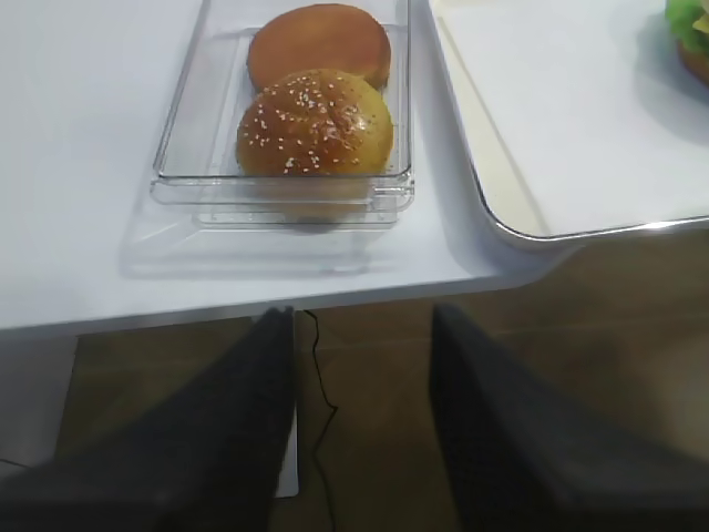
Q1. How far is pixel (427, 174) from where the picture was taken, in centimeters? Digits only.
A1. 32.6

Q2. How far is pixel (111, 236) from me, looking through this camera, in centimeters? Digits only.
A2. 32.0

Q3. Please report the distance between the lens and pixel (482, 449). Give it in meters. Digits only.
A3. 0.080

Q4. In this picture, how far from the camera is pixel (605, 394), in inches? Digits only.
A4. 40.4

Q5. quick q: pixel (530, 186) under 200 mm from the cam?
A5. Nope.

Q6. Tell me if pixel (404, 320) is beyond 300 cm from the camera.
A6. Nope.

